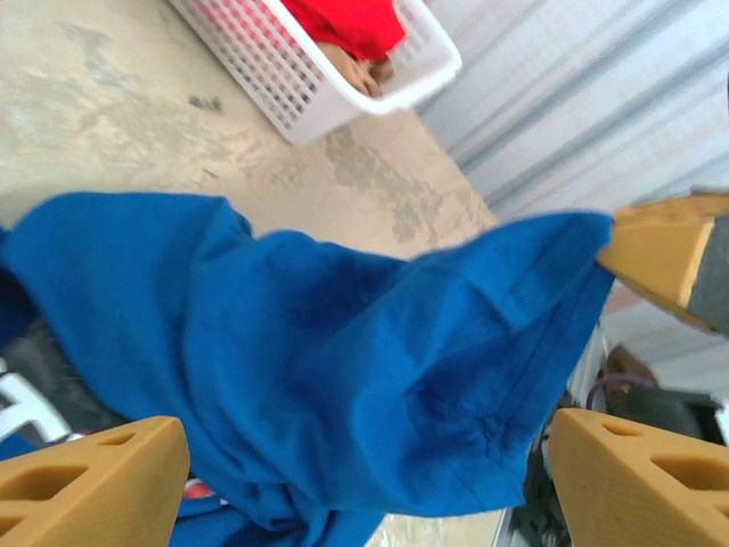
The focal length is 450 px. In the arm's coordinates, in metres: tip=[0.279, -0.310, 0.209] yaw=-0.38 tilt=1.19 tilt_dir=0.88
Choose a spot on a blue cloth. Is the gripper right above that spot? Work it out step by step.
Blue cloth: at (347, 386)
Where the gripper would land: (125, 519)
Gap right in the picture ≈ 0.041 m
Gap up in the picture ≈ 0.040 m
Picture right, in the arm's axes = (cos(yaw), sin(yaw)) = (cos(-0.38), sin(-0.38)) = (0.929, -0.371)
Picture up, in the arm's axes = (-sin(yaw), cos(yaw)) = (0.371, 0.929)
Move = gap right · picture right + gap up · picture up = 0.041 · (0.929, -0.371) + 0.040 · (0.371, 0.929) = (0.053, 0.022) m
New position = tip + move = (0.279, -0.310) + (0.053, 0.022) = (0.332, -0.288) m
Distance to move = √(0.053² + 0.022²) = 0.057 m
Lined up (within 0.02 m)? 0.057 ≥ 0.02, so no
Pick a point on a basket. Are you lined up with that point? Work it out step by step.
Basket: at (256, 39)
Where the gripper would land: (125, 519)
Gap right in the picture ≈ -0.022 m, after correcting for the viewing angle (in raw pixels, the point is right of the landing spot)
Gap up in the picture ≈ 0.326 m
Picture right, in the arm's axes = (cos(yaw), sin(yaw)) = (cos(-0.38), sin(-0.38)) = (0.929, -0.371)
Picture up, in the arm's axes = (-sin(yaw), cos(yaw)) = (0.371, 0.929)
Move = gap right · picture right + gap up · picture up = -0.022 · (0.929, -0.371) + 0.326 · (0.371, 0.929) = (0.101, 0.311) m
New position = tip + move = (0.279, -0.310) + (0.101, 0.311) = (0.380, 0.001) m
Distance to move = √(0.101² + 0.311²) = 0.327 m
Lined up (within 0.02 m)? 0.327 ≥ 0.02, so no
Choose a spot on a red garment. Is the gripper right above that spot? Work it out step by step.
Red garment: at (366, 27)
Where the gripper would land: (125, 519)
Gap right in the picture ≈ 0.071 m
Gap up in the picture ≈ 0.426 m
Picture right, in the arm's axes = (cos(yaw), sin(yaw)) = (cos(-0.38), sin(-0.38)) = (0.929, -0.371)
Picture up, in the arm's axes = (-sin(yaw), cos(yaw)) = (0.371, 0.929)
Move = gap right · picture right + gap up · picture up = 0.071 · (0.929, -0.371) + 0.426 · (0.371, 0.929) = (0.224, 0.369) m
New position = tip + move = (0.279, -0.310) + (0.224, 0.369) = (0.503, 0.059) m
Distance to move = √(0.224² + 0.369²) = 0.432 m
Lined up (within 0.02 m)? 0.432 ≥ 0.02, so no
